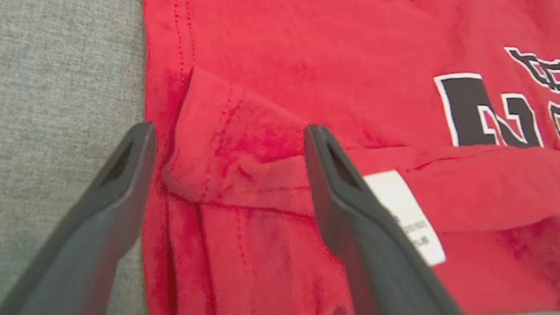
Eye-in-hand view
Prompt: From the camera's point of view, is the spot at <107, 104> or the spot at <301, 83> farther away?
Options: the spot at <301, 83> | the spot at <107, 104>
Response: the spot at <301, 83>

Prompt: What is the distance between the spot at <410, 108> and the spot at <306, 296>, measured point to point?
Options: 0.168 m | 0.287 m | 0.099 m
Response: 0.099 m

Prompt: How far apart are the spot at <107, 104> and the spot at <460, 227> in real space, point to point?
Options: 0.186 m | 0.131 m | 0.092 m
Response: 0.131 m

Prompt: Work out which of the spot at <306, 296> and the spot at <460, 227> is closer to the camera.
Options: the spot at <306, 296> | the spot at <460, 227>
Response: the spot at <306, 296>

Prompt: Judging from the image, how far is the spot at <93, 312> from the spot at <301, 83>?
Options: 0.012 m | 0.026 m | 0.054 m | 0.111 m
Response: 0.111 m

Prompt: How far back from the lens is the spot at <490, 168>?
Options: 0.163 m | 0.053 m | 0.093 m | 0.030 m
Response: 0.163 m

